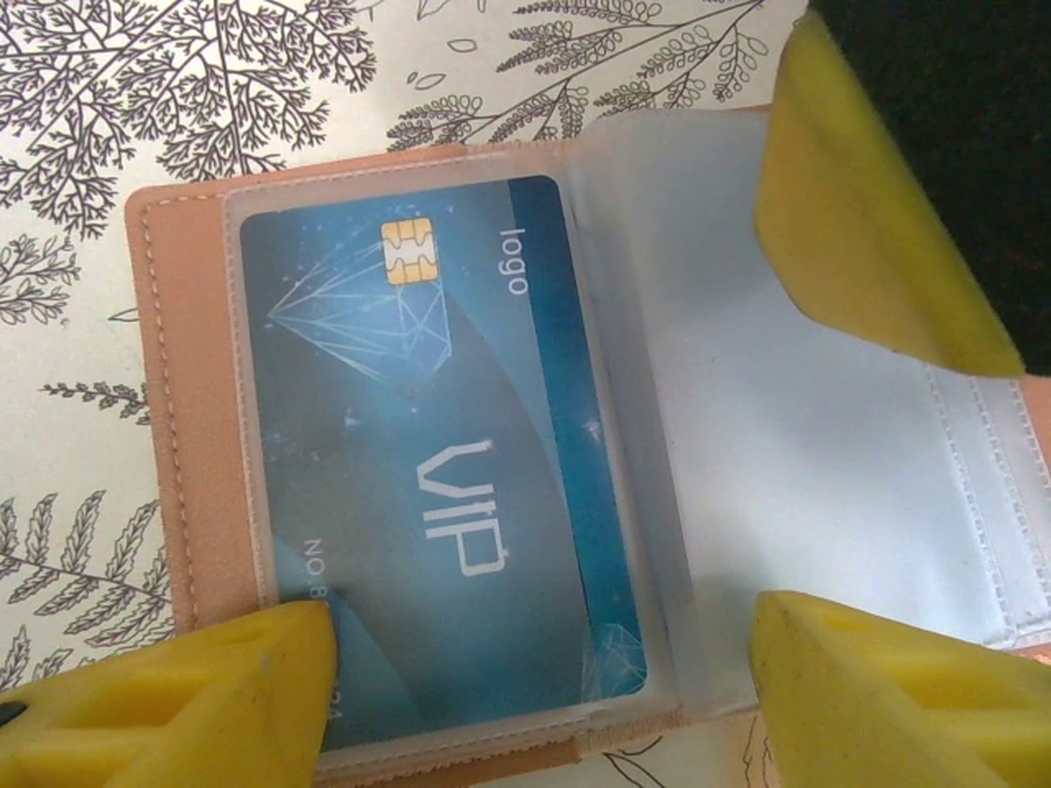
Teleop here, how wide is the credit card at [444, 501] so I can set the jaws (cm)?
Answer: About 5.6 cm, judging by the image.
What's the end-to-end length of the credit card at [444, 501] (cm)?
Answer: I'd say 8.7 cm.
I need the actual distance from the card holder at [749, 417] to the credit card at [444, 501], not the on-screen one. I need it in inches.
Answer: 2.0 in or so.
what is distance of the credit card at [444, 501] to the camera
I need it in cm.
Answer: Depth: 10.2 cm.
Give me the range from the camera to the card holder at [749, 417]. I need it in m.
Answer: Depth: 0.103 m.
